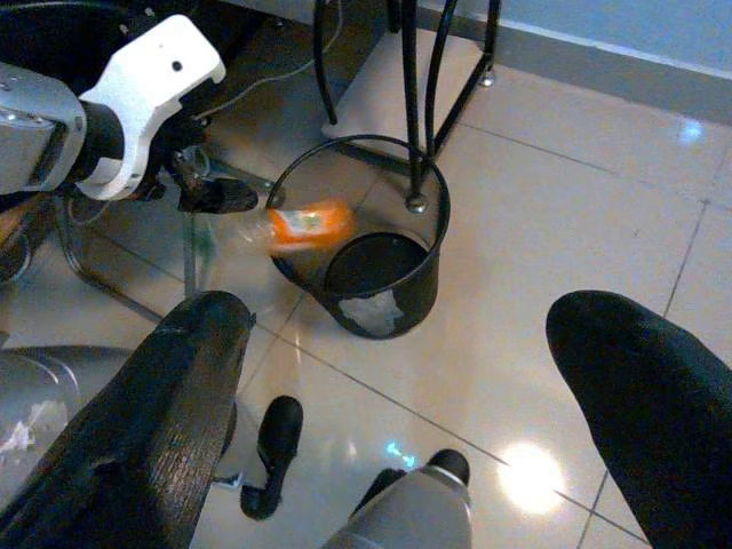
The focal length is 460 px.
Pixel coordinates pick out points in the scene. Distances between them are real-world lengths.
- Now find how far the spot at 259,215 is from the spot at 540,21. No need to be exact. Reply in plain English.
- That's roughly 66 centimetres.
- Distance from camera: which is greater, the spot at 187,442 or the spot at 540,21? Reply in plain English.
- Probably the spot at 540,21.
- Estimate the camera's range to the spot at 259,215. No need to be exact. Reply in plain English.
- 53 centimetres from the camera.
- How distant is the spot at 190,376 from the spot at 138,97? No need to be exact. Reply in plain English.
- Around 24 centimetres.
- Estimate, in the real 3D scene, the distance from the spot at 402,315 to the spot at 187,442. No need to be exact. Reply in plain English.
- Straight line: 63 centimetres.
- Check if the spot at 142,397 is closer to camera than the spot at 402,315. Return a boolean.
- true
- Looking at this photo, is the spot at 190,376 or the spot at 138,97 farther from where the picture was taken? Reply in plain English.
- The spot at 138,97 sits farther back.
